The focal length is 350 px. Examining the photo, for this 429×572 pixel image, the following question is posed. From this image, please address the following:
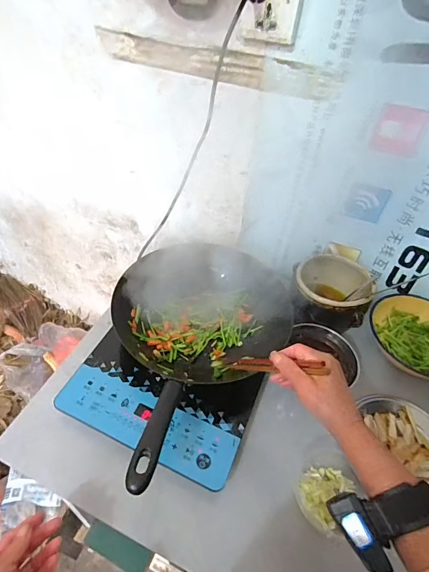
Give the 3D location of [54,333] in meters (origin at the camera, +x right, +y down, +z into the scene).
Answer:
(-0.560, 0.166, 1.177)

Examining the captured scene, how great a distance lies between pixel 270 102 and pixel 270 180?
14.1 cm

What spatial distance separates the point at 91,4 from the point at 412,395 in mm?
922

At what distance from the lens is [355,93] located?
0.554 metres

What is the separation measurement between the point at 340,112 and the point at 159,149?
1.239 feet

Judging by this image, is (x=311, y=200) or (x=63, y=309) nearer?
(x=311, y=200)

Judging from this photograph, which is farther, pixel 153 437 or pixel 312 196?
pixel 312 196

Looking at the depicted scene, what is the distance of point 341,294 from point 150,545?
1.836 ft

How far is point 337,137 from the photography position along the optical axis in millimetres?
604

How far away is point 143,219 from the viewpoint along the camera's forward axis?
0.926 meters

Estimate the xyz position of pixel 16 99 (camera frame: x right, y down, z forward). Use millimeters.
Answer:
(-490, -462, 842)

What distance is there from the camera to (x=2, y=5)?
2.295 feet

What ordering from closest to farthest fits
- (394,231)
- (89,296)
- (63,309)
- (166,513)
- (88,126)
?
(166,513) < (394,231) < (88,126) < (89,296) < (63,309)

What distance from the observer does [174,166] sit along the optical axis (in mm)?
777

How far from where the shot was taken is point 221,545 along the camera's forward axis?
491 millimetres

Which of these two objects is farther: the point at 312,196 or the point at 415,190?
the point at 312,196

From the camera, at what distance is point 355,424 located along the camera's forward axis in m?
0.383

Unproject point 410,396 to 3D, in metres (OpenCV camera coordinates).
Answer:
(0.358, 0.203, 0.658)

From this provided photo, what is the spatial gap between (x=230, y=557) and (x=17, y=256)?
4.083ft

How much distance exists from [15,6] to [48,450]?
2.774 ft

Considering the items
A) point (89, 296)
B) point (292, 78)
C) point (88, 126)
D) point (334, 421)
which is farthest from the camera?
point (89, 296)

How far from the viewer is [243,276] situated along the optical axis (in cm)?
69.5

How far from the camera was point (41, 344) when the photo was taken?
1214 mm
